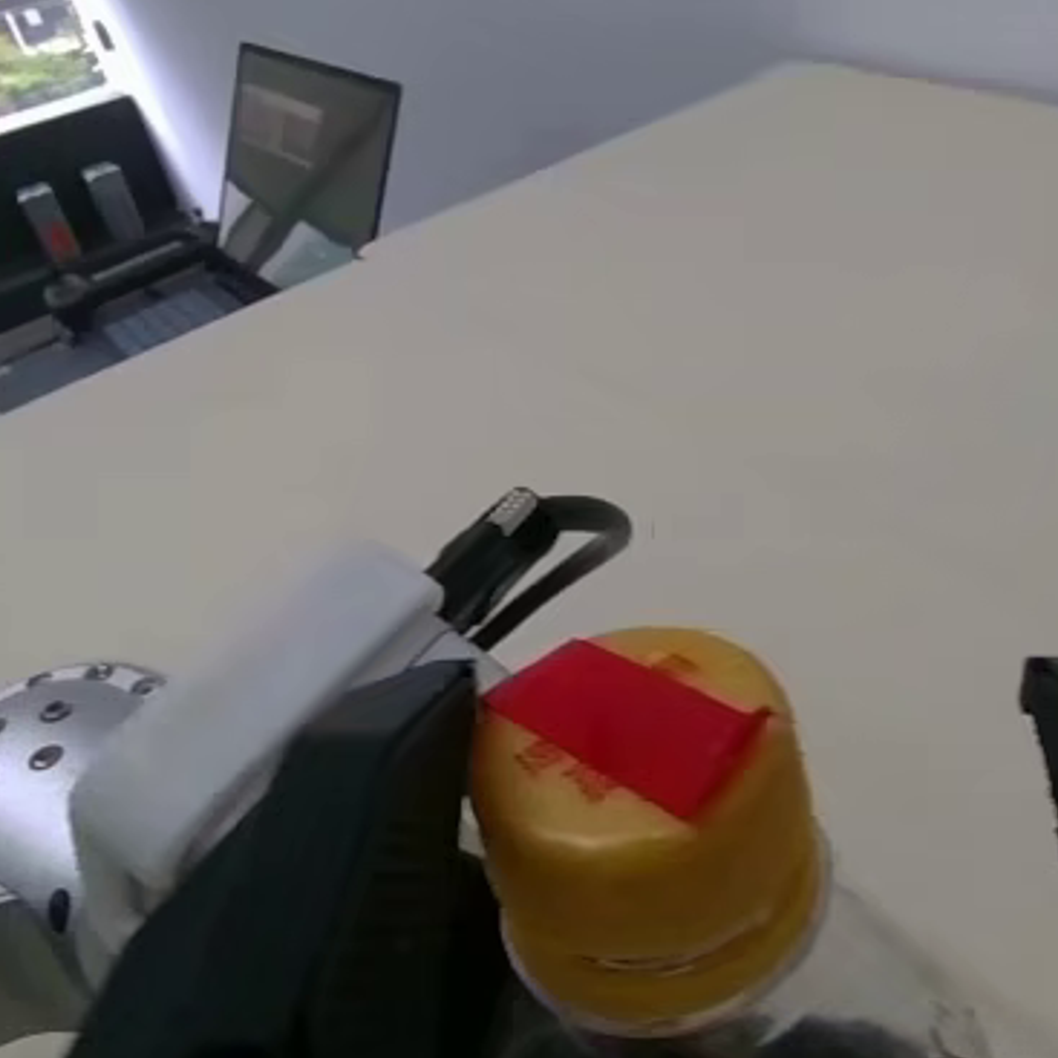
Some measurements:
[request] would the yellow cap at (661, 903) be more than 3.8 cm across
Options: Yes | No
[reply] No
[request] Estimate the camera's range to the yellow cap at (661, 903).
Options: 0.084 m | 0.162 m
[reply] 0.084 m
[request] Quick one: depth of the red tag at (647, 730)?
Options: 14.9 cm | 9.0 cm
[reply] 9.0 cm
